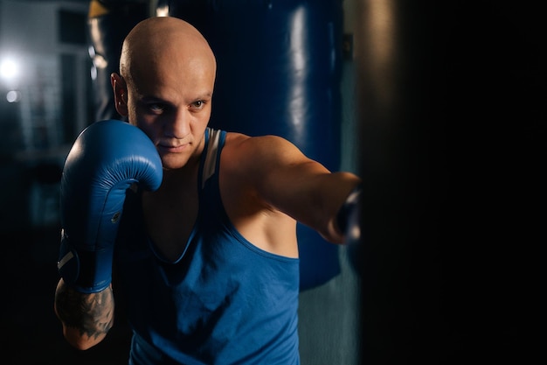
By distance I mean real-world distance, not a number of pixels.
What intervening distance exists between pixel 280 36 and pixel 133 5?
0.62 meters

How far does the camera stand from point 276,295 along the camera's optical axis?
1.16m

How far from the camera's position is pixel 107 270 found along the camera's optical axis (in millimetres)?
1104

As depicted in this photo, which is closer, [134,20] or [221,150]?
[221,150]

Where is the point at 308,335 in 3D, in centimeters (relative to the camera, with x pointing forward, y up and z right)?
(180, -57, 13)

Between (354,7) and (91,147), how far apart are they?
71 centimetres

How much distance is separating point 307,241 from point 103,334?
62 cm

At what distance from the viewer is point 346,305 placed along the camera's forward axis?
178cm

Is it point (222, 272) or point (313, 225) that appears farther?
point (222, 272)

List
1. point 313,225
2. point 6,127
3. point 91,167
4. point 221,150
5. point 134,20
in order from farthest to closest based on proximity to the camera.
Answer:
point 6,127
point 134,20
point 221,150
point 91,167
point 313,225

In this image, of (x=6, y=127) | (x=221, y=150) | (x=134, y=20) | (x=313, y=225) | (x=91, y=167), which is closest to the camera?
(x=313, y=225)

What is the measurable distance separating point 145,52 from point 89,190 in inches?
11.8

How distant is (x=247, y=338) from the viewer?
1.14 m

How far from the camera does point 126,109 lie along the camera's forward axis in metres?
1.15

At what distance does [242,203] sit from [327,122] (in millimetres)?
509

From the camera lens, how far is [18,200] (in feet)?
17.5

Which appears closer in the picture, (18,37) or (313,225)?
(313,225)

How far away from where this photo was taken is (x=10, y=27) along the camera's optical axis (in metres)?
6.03

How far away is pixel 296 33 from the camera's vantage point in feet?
4.39

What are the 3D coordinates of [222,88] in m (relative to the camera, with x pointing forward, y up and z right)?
(1.34, 0.26, -0.14)

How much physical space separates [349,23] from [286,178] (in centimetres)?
96

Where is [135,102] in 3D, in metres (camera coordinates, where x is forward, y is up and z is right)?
(1.05, 0.17, -0.30)

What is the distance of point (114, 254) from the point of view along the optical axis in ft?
3.99
